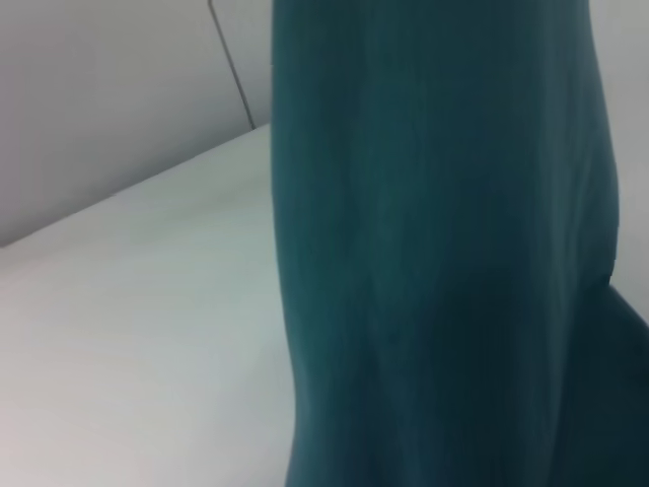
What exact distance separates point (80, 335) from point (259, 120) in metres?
0.325

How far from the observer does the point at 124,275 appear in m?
0.481

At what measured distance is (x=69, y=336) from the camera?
0.433 meters

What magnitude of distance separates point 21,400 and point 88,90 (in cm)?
31.6

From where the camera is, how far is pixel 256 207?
51.2 cm

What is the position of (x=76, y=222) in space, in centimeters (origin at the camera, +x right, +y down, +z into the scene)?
(-23.9, -2.3, 58.4)

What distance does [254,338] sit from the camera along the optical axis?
0.377 meters

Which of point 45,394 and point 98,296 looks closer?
point 45,394

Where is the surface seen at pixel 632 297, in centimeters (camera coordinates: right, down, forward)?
(15.4, 2.6, 31.6)

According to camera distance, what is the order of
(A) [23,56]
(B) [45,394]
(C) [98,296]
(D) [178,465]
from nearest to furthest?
(D) [178,465]
(B) [45,394]
(C) [98,296]
(A) [23,56]

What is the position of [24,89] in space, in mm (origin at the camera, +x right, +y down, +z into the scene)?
(-276, -142, 562)

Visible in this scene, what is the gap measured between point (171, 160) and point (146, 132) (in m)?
0.038

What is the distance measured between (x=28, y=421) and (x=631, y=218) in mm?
379

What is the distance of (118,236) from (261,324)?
0.215 metres

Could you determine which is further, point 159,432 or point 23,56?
point 23,56

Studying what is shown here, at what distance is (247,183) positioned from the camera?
0.554m

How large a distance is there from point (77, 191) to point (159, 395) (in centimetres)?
33.3

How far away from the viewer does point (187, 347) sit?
15.24 inches

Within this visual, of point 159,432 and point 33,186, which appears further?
point 33,186

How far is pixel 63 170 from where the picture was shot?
0.607m

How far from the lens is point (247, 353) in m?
0.368

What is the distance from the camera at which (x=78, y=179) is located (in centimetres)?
61.5

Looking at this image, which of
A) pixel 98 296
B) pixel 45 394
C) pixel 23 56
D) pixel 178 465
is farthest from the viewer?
pixel 23 56
